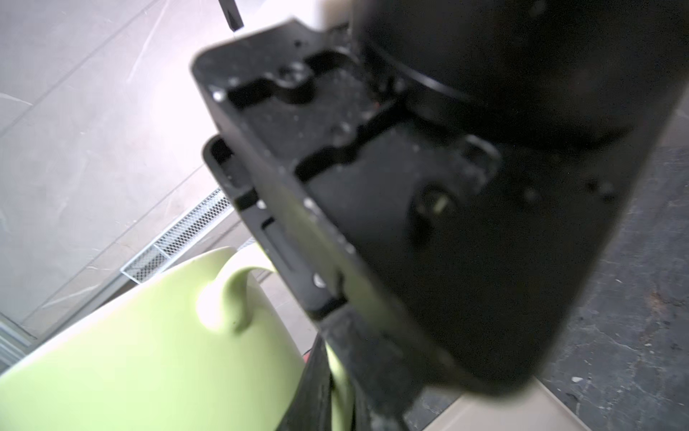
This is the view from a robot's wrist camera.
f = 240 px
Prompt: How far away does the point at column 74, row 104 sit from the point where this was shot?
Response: 458 millimeters.

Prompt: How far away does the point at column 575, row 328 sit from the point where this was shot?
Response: 299 millimeters.

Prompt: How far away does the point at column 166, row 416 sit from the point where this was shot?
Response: 66 millimeters.

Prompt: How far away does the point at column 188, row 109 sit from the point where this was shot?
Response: 496 millimeters.

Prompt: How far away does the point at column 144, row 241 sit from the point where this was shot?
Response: 519 millimeters.

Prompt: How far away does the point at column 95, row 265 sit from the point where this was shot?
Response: 509 millimeters.

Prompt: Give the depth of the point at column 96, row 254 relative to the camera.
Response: 506 millimeters.

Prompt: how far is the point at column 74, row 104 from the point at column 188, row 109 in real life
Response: 198 millimeters.

